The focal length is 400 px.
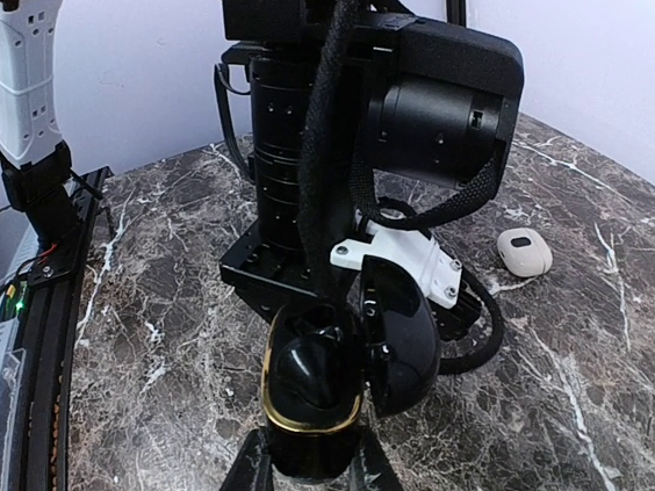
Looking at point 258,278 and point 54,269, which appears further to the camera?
point 54,269

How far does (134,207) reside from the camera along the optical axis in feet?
1.61

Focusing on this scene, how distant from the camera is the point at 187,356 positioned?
0.29 metres

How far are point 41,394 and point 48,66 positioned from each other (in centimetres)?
30.0

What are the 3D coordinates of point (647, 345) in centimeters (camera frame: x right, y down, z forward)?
(25.9, 8.0, 24.3)

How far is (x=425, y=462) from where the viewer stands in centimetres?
21.2

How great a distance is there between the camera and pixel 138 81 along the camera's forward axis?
56.9 cm

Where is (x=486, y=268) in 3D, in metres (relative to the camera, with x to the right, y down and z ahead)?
(0.142, 0.021, 0.337)

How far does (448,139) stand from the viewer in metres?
0.14

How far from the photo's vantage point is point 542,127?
565 mm

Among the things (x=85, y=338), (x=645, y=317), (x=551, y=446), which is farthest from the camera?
(x=85, y=338)

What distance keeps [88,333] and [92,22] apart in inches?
19.27

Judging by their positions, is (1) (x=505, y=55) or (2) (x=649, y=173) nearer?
(1) (x=505, y=55)

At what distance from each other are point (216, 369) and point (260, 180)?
0.16 m

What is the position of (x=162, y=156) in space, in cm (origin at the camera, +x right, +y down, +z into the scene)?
(-29.5, -16.1, 65.8)

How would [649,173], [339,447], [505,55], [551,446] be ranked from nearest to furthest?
[339,447]
[505,55]
[551,446]
[649,173]

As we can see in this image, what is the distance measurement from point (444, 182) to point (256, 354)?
0.20 meters

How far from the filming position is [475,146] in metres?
0.14

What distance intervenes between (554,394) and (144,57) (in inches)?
27.11

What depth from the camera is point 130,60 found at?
0.55 metres

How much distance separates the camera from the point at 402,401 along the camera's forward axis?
73mm

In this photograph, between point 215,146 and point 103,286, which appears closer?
point 103,286

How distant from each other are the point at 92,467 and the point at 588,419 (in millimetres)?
343
